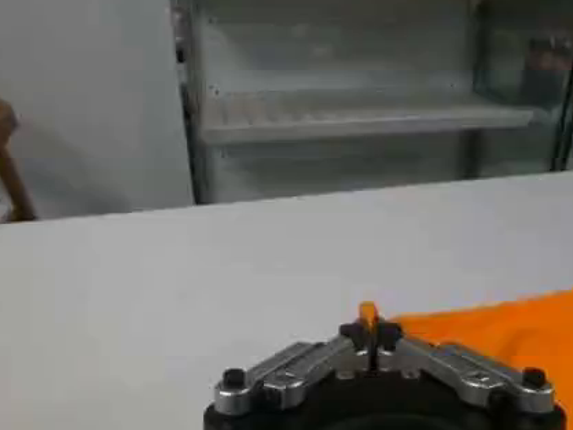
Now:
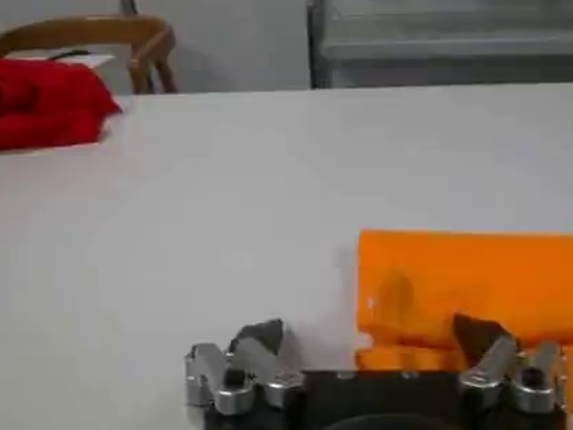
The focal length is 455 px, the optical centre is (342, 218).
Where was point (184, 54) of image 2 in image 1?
[33, 135]
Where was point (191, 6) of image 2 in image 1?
[38, 82]
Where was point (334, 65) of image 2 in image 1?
[214, 144]
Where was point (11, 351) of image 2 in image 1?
out of view
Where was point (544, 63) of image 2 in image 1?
[423, 135]
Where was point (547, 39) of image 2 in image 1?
[429, 116]
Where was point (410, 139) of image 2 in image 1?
[337, 282]
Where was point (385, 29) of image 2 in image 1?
[267, 108]
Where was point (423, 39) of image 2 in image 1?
[310, 119]
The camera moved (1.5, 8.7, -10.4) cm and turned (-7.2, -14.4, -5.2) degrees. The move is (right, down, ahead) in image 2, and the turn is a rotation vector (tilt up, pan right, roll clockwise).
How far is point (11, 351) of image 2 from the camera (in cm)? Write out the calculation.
Match in image 1: out of view, so can't triangulate
Depth ≈ 22.6 cm
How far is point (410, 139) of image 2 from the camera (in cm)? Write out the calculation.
Match in image 1: (337, 282)
Lens distortion: small
Without the rotation = (337, 282) rotated by (7.2, 14.4, 5.2) degrees = (450, 230)
Disparity in y = 230 - 139 = 91 px
Pixels from centre = 230 - 218 = 12 px
Depth = (focal length · move down - pixels from centre · move ahead) / disparity = (455 · 8.7 - 12 · (-10.4)) / 91 = (3958.5 - (-124.8)) / 91 = 4083.3 / 91 = 44.9 cm
